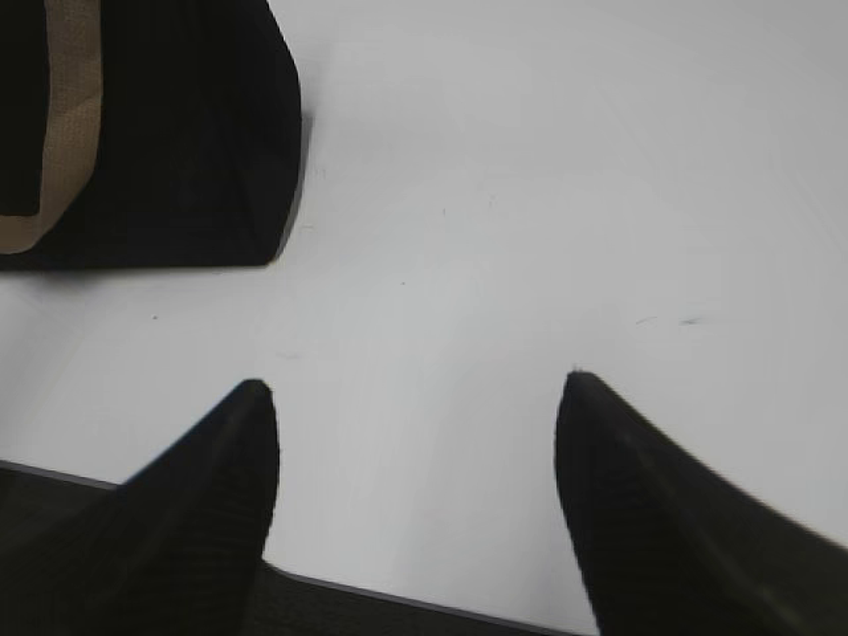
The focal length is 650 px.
To grab the bag at [160, 133], do I steer left or right? -> Left.
how far forward must the claw go to be level with the bag at [160, 133] -> 10.0 in.
